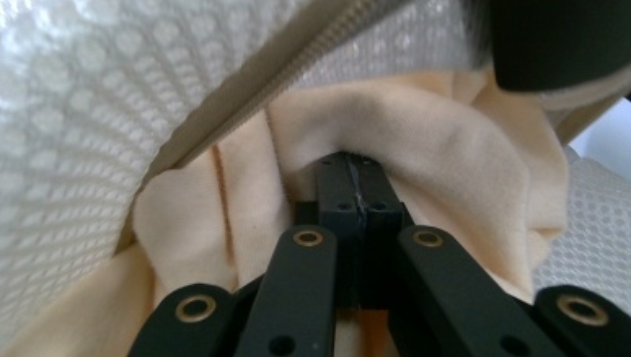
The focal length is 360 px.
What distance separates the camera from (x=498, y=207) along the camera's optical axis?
0.110 m

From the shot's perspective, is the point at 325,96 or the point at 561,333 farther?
the point at 325,96

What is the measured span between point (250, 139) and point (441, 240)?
0.063m

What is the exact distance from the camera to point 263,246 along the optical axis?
0.097 meters

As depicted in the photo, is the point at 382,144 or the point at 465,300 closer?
the point at 465,300

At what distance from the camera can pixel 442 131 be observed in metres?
0.109

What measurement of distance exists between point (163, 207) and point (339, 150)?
0.195ft

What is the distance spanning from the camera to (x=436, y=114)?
0.109 meters

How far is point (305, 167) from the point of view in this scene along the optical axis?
0.115m

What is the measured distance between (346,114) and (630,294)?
20.0cm

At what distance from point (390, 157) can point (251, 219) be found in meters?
0.048

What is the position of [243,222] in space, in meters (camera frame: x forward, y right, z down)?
(0.099, -0.020, 0.012)

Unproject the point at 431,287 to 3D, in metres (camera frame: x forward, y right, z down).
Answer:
(0.062, 0.020, 0.019)

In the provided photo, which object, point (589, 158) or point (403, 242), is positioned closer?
point (403, 242)

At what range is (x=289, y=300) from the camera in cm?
5.8

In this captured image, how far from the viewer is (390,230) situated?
0.275 ft

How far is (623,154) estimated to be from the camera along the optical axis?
0.255 m
